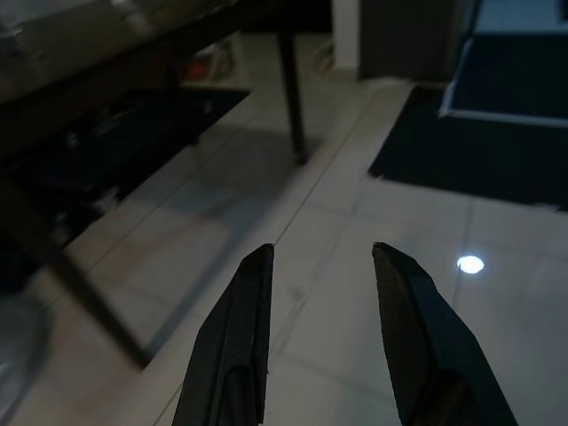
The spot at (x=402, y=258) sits 10 centimeters from the camera.
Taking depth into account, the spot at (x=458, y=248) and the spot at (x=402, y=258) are 106 centimeters apart.
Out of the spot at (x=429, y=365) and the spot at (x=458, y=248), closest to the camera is the spot at (x=429, y=365).
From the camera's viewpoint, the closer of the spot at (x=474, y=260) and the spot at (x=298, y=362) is the spot at (x=298, y=362).
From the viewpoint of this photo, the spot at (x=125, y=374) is 90 centimeters away.
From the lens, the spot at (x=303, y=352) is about 88 centimeters away.
